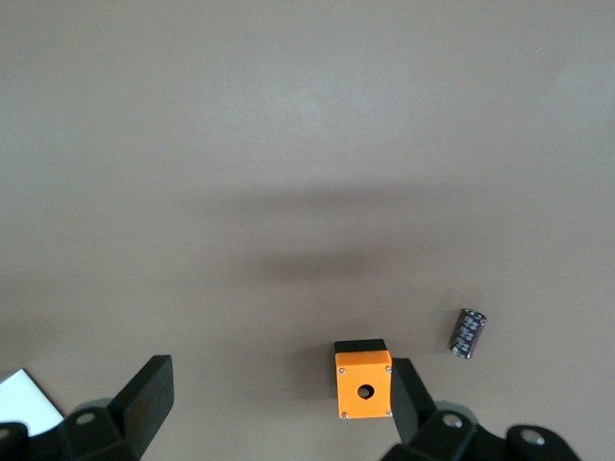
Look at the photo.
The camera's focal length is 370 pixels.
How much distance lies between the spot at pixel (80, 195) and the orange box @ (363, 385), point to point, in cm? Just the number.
45.0
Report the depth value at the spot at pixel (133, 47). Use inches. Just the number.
17.5
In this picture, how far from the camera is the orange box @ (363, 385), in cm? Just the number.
49.0
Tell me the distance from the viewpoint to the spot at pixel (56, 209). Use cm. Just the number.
48.9
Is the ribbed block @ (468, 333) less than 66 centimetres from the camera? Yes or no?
Yes.
